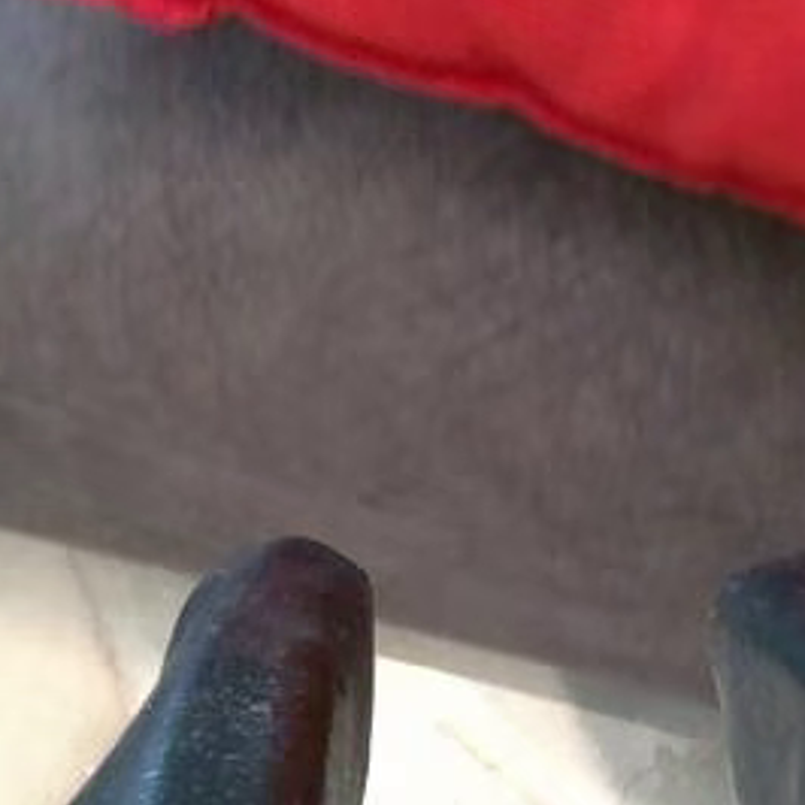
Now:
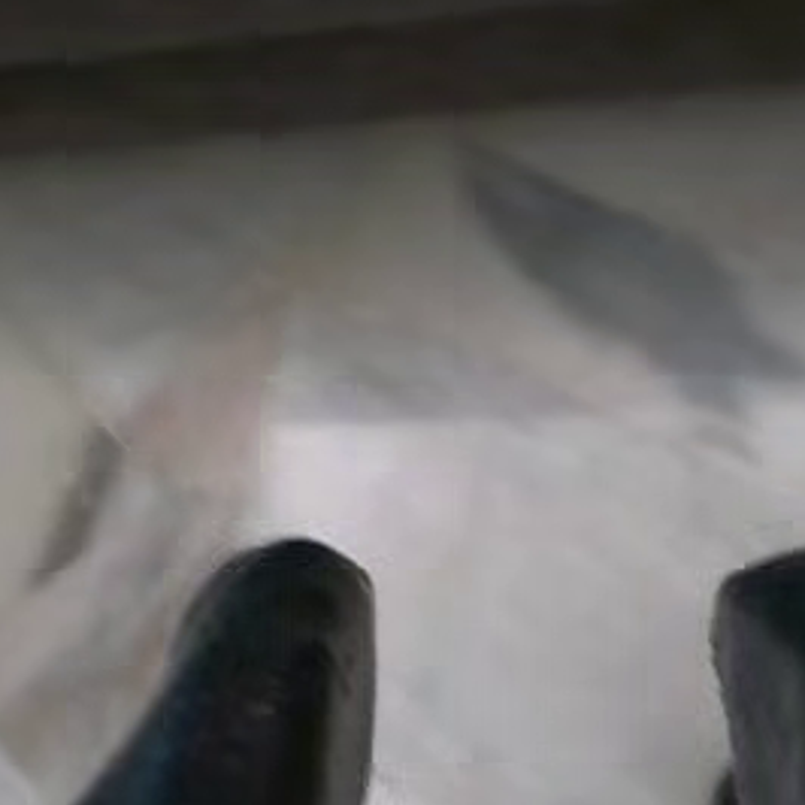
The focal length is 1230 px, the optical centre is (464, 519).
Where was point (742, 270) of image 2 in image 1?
hidden
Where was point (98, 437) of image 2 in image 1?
hidden
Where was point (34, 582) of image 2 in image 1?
out of view
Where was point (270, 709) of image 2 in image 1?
on the gripper
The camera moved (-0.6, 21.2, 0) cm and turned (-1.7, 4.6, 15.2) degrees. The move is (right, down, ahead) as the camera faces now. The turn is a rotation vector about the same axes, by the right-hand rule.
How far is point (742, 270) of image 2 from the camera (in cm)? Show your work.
In image 1: hidden, so can't triangulate
Estimated depth ~ 66.3 cm
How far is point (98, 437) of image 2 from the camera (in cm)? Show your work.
In image 1: hidden, so can't triangulate
Estimated depth ~ 72.9 cm
